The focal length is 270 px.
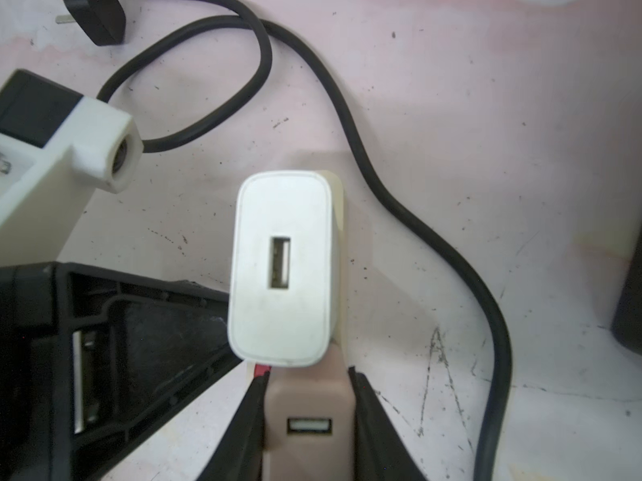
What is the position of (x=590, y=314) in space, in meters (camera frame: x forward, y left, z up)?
(0.137, -0.128, -0.033)

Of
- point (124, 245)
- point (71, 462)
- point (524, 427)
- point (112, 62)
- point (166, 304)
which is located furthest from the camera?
point (112, 62)

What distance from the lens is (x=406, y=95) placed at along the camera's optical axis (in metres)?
0.164

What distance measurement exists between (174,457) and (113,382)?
10.0cm

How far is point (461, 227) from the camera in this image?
15.0 cm

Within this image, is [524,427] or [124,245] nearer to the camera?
[524,427]

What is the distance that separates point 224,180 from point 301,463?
149 mm

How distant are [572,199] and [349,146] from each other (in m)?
0.116

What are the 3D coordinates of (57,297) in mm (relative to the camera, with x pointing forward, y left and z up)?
(81, 84, -17)

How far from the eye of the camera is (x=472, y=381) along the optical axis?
0.461 feet

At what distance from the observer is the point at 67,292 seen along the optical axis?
82mm

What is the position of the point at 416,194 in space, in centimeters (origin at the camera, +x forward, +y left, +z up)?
(15.6, -5.3, 2.4)

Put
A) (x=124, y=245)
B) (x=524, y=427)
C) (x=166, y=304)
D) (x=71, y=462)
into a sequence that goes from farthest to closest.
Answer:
(x=124, y=245), (x=524, y=427), (x=166, y=304), (x=71, y=462)

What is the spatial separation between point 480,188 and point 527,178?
0.023 m

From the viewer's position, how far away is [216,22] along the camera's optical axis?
0.605 ft

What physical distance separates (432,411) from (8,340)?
170 millimetres

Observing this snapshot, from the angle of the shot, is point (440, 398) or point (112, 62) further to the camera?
point (112, 62)

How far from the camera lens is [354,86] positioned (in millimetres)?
169

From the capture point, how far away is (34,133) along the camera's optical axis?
99 mm

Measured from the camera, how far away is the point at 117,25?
19.1cm

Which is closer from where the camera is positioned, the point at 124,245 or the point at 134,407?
the point at 134,407

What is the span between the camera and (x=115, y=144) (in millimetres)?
112

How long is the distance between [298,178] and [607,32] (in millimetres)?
199
